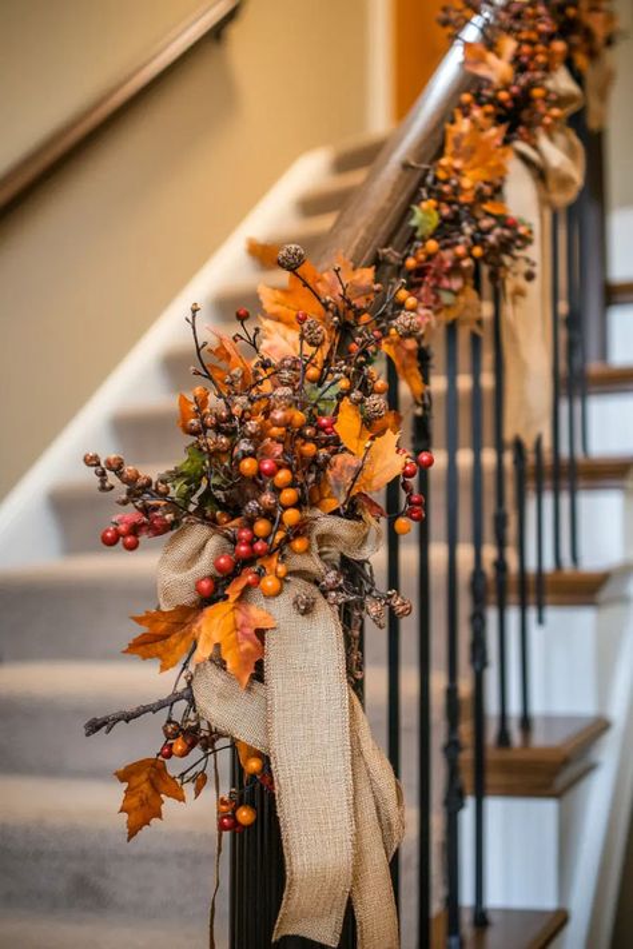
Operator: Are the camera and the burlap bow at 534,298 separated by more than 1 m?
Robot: yes
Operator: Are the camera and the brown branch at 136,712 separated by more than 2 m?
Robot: no
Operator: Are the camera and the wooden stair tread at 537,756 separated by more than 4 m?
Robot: no
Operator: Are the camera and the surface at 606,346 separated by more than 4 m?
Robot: no
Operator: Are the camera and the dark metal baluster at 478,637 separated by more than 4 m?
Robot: no
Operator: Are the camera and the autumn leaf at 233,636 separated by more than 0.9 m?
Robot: yes
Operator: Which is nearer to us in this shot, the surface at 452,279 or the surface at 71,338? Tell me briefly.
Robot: Going with the surface at 452,279.
